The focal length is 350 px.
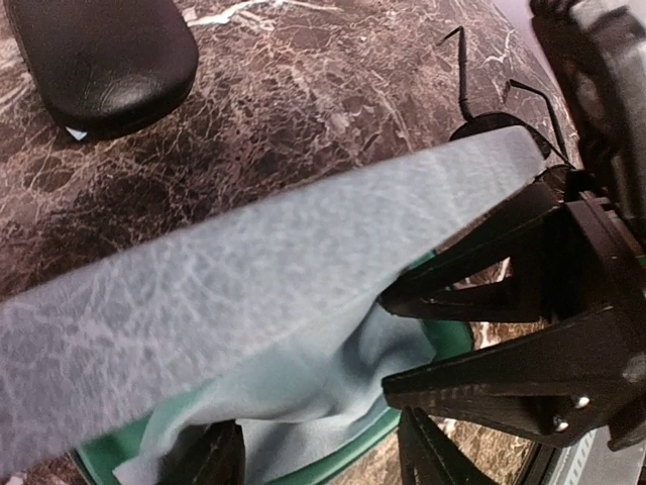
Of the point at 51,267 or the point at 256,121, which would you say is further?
the point at 256,121

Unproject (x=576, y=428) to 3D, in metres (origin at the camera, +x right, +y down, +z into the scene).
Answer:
(0.088, 0.062, 0.081)

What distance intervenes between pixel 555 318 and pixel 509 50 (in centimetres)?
35.5

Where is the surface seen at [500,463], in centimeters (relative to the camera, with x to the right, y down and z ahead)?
(11.6, 13.7, 16.5)

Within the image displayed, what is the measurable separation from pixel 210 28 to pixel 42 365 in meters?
0.17

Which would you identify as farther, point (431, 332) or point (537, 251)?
point (431, 332)

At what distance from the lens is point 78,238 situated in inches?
3.94

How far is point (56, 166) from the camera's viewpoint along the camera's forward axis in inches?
3.95

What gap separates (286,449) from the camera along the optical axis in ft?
0.34

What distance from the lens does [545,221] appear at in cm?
11.0

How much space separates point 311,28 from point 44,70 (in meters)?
0.15

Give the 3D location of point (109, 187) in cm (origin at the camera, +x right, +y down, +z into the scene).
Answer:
(-7.4, -2.0, 10.9)

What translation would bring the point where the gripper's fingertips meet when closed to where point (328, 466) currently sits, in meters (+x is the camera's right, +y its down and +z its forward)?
(0.003, 0.026, 0.015)

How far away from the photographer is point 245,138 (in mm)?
139

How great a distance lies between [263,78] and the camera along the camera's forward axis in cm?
15.0

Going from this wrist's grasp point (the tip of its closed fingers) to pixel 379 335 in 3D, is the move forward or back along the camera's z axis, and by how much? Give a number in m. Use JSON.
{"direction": "forward", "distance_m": 0.046}

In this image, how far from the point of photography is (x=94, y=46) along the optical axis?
84 mm

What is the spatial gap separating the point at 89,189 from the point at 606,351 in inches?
6.60

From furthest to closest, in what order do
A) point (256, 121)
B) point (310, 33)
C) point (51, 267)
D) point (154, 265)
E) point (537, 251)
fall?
point (310, 33), point (256, 121), point (537, 251), point (51, 267), point (154, 265)

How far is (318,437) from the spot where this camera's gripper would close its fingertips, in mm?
25

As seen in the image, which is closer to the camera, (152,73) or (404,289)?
(152,73)

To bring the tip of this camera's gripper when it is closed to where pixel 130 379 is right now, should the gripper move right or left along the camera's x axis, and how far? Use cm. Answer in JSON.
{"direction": "left", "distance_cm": 2.0}

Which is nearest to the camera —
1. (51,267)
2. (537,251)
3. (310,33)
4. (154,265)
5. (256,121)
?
(154,265)

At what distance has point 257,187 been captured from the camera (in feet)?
0.45

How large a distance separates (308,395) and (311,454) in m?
0.03

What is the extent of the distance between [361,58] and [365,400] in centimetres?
18.3

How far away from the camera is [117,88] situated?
0.09m
